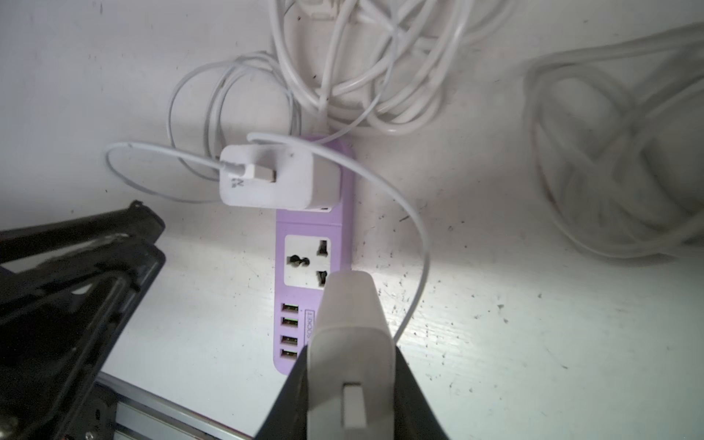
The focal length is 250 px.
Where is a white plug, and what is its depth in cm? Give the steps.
Location: (304, 187)
Opposite edges: (279, 208), (280, 145)
Apparent span = sqrt((280 - 279)^2 + (208 - 145)^2) = 63 px
True span: about 2.8 cm
Distance from the camera = focal length * true span / apparent span = 250 * 2.8 / 63 = 11.1 cm
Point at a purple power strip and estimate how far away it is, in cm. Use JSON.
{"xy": [331, 225], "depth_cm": 16.6}
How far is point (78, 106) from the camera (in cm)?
25.3
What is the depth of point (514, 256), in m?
0.169
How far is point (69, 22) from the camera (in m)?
0.251
